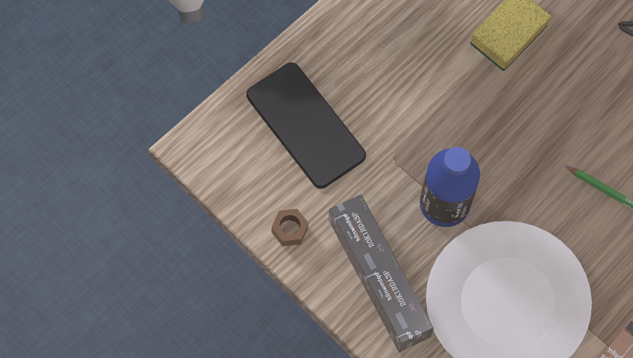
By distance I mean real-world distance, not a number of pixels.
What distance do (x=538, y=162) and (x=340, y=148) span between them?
0.792 feet

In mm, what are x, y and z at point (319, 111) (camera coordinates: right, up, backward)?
(4, 82, -2449)

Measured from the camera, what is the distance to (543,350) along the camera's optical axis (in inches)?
92.50

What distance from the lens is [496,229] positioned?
2396mm

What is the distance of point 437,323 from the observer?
2.353 m

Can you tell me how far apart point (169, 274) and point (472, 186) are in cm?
103.7

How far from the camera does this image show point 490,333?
2361 mm

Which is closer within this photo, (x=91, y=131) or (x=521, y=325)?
(x=521, y=325)

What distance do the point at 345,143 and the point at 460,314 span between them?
253 millimetres

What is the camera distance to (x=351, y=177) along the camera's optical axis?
2.430 meters

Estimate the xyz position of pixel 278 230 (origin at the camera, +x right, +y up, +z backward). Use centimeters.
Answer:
(-4.6, -6.1, -238.2)

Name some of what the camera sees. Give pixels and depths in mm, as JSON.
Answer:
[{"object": "box", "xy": [380, 273], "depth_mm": 2346}, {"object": "plate", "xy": [508, 294], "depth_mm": 2379}]

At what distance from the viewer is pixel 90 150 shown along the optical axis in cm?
331.9

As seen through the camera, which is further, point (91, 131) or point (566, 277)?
point (91, 131)

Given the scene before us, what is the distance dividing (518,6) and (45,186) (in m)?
1.095

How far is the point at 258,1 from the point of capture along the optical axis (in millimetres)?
3422

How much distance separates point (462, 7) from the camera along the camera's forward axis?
8.244 ft
